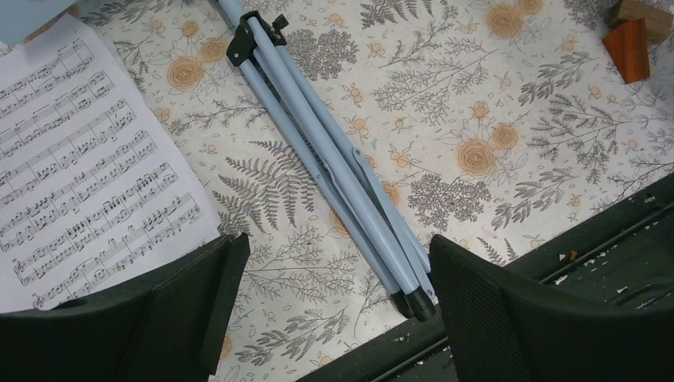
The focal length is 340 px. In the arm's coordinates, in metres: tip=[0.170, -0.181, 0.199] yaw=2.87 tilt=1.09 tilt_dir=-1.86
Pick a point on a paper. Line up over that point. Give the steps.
Paper: pixel (108, 211)
Going straight down, the gripper lands at: (330, 255)
Gap right in the image ≈ -0.221 m
Gap up in the image ≈ 0.043 m
Image right, in the arm's axes = (cos(yaw), sin(yaw)) = (cos(2.87), sin(2.87)) = (-0.963, 0.268)
Image up, in the arm's axes = (-sin(yaw), cos(yaw)) = (-0.268, -0.963)
Move = gap right × image right + gap up × image up = -0.221 × (-0.963, 0.268) + 0.043 × (-0.268, -0.963) = (0.201, -0.101) m
Target = tip + move = (0.170, -0.181) + (0.201, -0.101) = (0.371, -0.282) m
Length of the move = √(0.201² + (-0.101)²) = 0.225 m
Lined up before the move (within 0.02 m)? 0.225 ≥ 0.02, so no
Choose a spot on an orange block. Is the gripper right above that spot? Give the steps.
Orange block: pixel (625, 44)
Going straight down, the gripper lands at: (330, 255)
Gap right in the image ≈ 0.323 m
Gap up in the image ≈ 0.226 m
Image right, in the arm's axes = (cos(yaw), sin(yaw)) = (cos(2.87), sin(2.87)) = (-0.963, 0.268)
Image up, in the arm's axes = (-sin(yaw), cos(yaw)) = (-0.268, -0.963)
Move = gap right × image right + gap up × image up = 0.323 × (-0.963, 0.268) + 0.226 × (-0.268, -0.963) = (-0.372, -0.131) m
Target = tip + move = (0.170, -0.181) + (-0.372, -0.131) = (-0.202, -0.312) m
Length of the move = √((-0.372)² + (-0.131)²) = 0.394 m
Lined up (within 0.02 m)? 0.394 ≥ 0.02, so no
